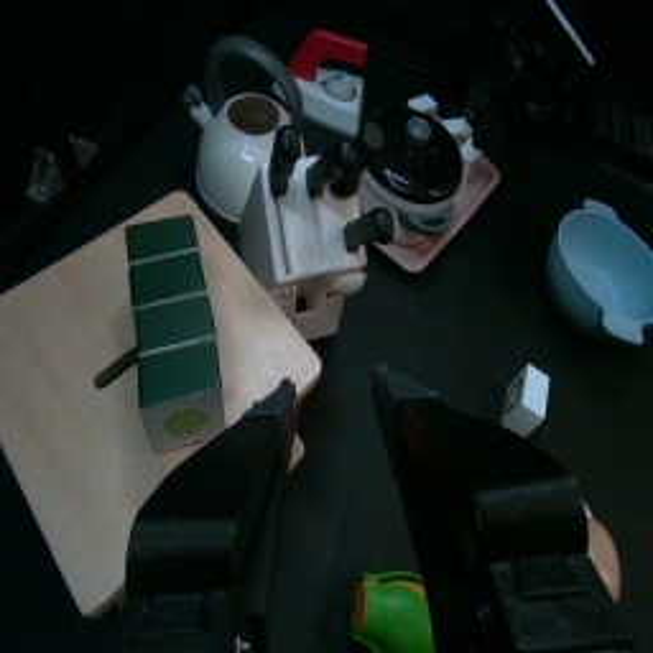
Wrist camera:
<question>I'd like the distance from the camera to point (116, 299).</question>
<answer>285 millimeters</answer>
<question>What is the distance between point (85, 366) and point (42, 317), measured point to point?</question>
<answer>44 millimeters</answer>
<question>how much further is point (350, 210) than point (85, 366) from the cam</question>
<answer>61 millimeters</answer>
